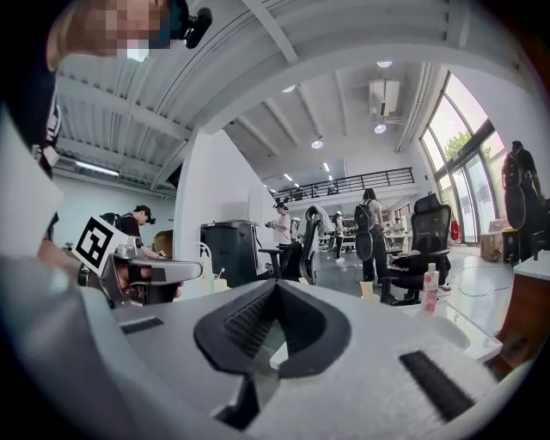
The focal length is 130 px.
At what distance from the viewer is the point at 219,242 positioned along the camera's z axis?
1.318 meters

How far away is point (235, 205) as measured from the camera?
3050 mm

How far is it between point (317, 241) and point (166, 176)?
608.4 cm

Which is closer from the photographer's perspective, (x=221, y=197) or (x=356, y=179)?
(x=221, y=197)

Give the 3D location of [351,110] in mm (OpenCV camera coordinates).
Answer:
(2967, -4290, 3885)

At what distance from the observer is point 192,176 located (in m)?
1.354

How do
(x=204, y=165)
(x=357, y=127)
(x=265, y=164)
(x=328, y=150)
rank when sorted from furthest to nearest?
(x=265, y=164) > (x=328, y=150) > (x=357, y=127) > (x=204, y=165)

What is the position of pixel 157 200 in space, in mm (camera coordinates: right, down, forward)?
(-3893, -544, 3330)

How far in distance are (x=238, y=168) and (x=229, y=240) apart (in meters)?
2.593

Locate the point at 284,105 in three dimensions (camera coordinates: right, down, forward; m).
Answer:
(0.288, -4.609, 4.342)

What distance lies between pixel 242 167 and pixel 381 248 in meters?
3.716

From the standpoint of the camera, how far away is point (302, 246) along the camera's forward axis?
1301mm

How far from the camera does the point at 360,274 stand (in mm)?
2192

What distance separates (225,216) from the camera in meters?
2.702

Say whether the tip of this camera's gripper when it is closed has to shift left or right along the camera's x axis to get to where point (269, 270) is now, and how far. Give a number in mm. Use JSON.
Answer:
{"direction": "left", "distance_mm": 76}

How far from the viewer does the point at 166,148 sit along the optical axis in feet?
6.292

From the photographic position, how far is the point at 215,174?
8.464 ft

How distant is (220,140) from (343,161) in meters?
5.766

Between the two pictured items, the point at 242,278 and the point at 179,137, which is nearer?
the point at 242,278

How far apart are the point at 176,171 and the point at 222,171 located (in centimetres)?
115.4

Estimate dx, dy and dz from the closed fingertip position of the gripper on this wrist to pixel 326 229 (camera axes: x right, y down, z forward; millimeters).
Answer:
(501, 73, 1145)

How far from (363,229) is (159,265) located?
7.836 feet

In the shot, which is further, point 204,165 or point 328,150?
point 328,150

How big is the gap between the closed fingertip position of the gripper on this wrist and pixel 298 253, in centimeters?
121.9

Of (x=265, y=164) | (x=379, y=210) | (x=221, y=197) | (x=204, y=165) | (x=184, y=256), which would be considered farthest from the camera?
(x=265, y=164)

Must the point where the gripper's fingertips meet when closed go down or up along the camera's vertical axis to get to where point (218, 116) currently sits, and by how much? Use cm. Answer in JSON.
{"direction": "up", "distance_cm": 131.0}

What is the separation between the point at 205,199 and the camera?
2299 mm
